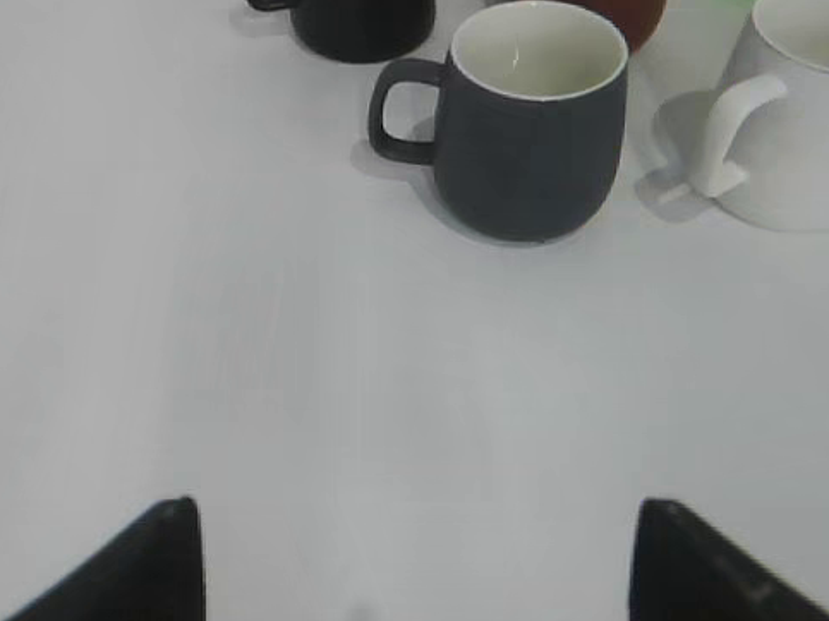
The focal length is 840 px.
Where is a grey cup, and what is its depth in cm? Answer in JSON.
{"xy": [522, 114], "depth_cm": 34.7}
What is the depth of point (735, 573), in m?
0.094
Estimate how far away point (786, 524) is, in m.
0.306
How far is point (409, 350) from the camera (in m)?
0.363
